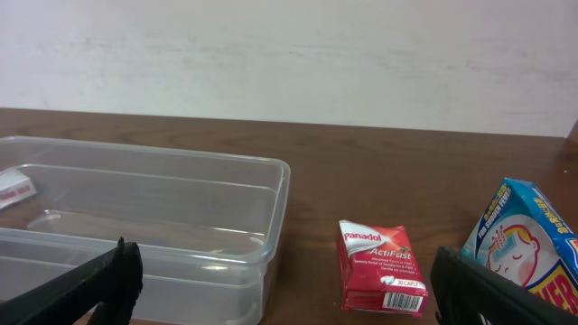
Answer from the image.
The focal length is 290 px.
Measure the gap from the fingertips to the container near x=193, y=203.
approx. 25.5 cm
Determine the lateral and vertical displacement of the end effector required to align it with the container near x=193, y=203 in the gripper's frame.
left: 10.5 cm and down: 10.8 cm
